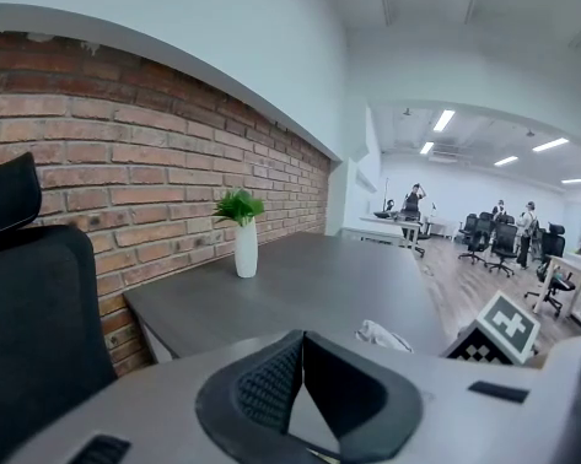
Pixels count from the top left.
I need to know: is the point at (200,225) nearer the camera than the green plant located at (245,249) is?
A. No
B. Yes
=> A
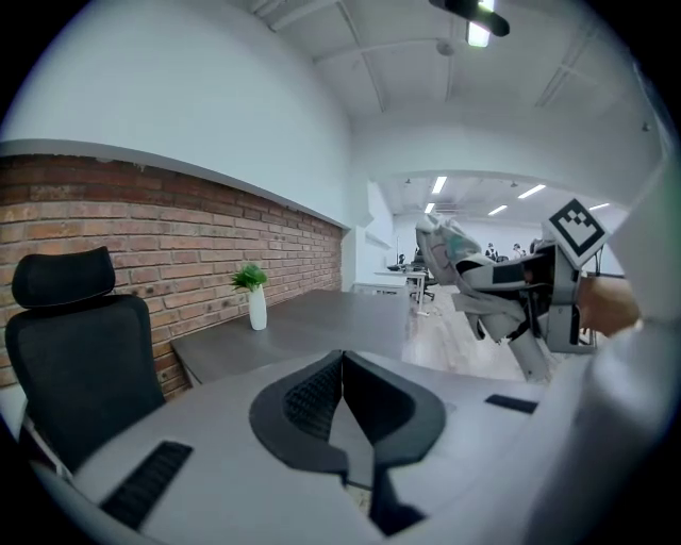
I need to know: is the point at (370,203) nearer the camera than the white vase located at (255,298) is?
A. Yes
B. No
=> B
